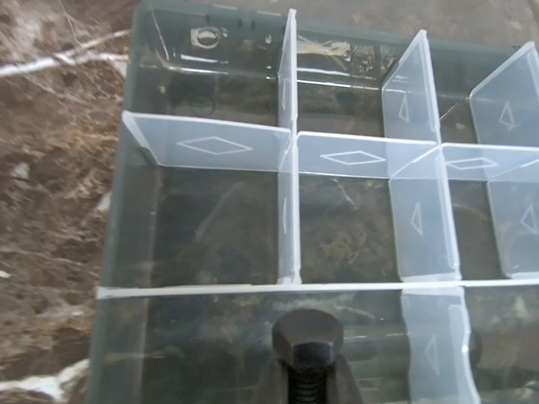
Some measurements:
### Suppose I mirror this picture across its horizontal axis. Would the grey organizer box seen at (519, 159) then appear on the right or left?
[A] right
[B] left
A

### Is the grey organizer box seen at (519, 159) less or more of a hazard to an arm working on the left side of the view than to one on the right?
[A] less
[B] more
A

